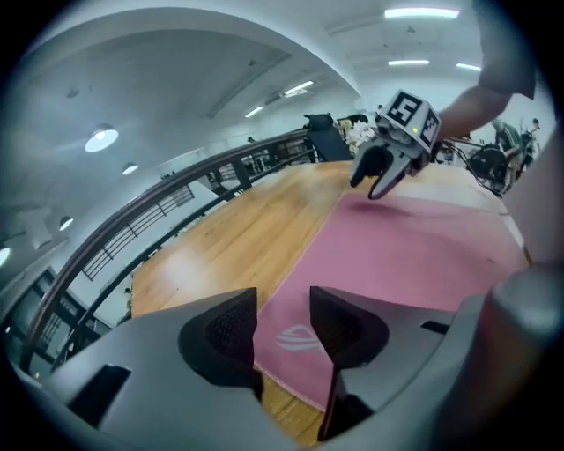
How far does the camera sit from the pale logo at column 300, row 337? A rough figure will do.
It's 5 in away.
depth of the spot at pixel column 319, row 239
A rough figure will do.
Around 9 in.
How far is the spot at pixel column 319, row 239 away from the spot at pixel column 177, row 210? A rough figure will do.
266 in or so.
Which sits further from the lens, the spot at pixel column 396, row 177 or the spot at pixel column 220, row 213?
The spot at pixel column 220, row 213, it's more distant.
